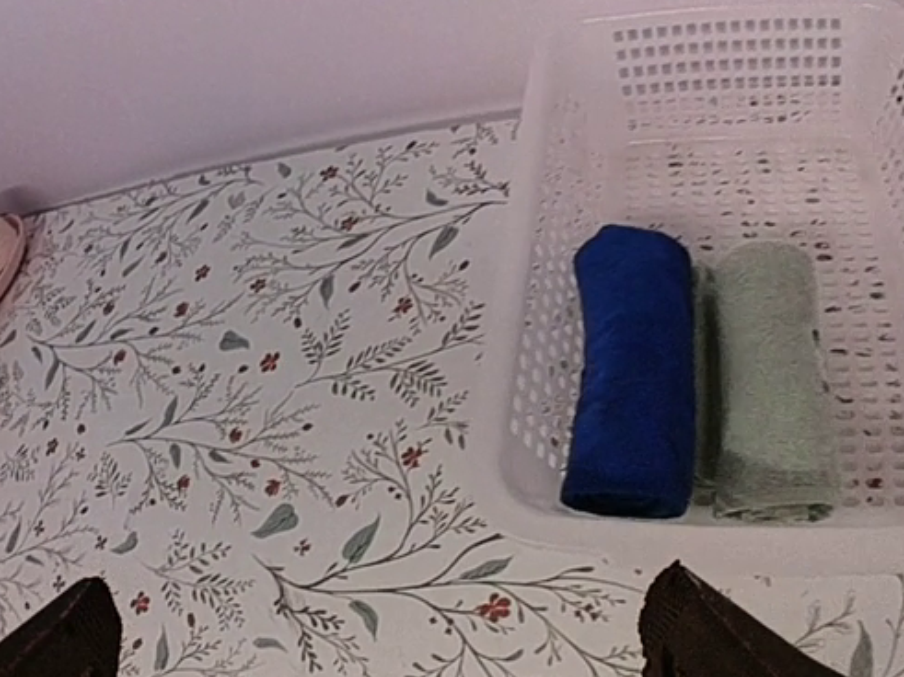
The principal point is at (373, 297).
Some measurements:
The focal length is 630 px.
Using the camera axes x right, y down, z forward, what are the x, y, z coordinates of the pale green cloth roll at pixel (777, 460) in centimeters? -> 17.3, 7.0, 22.3
